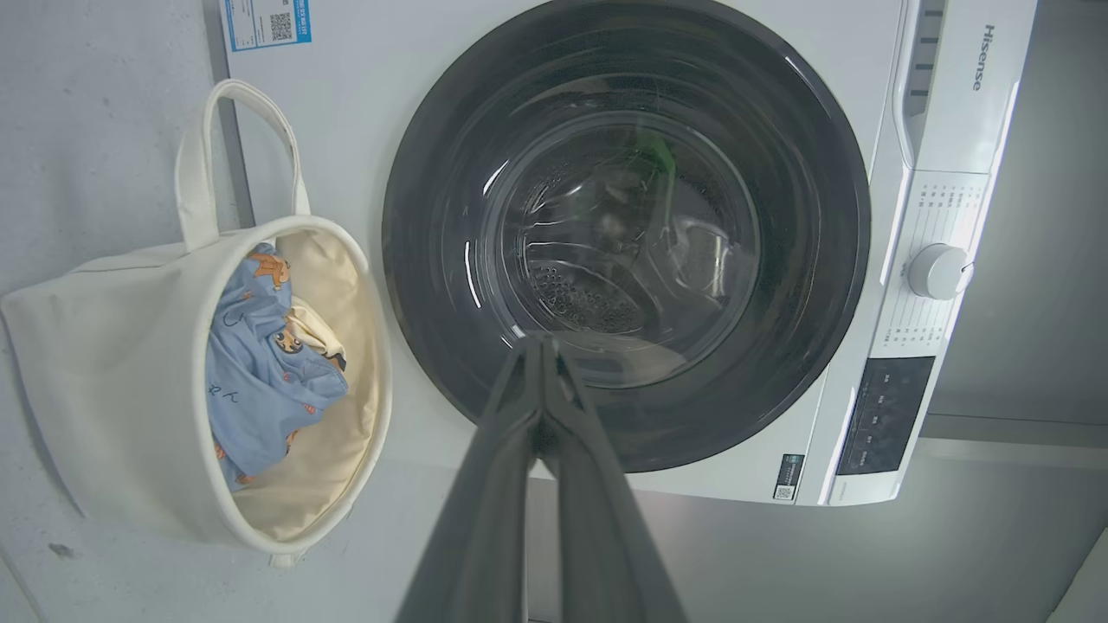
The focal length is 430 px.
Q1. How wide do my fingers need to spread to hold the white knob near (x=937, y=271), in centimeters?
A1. 4.7 cm

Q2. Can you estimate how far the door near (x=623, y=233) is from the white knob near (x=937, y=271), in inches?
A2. 12.0 in

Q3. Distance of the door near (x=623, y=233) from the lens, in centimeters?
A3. 48.3 cm

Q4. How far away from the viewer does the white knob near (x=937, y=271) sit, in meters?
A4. 0.389 m

